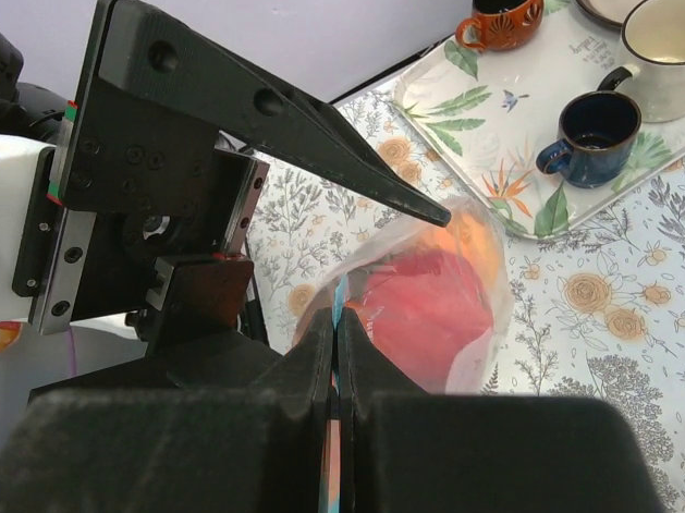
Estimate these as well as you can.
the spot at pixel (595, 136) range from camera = 42 cm.
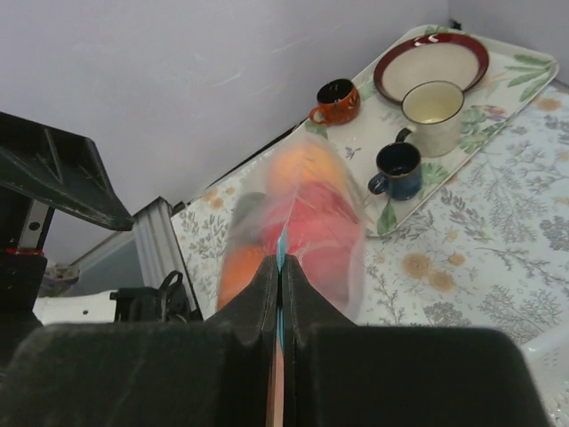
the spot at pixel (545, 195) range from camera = 49 cm.
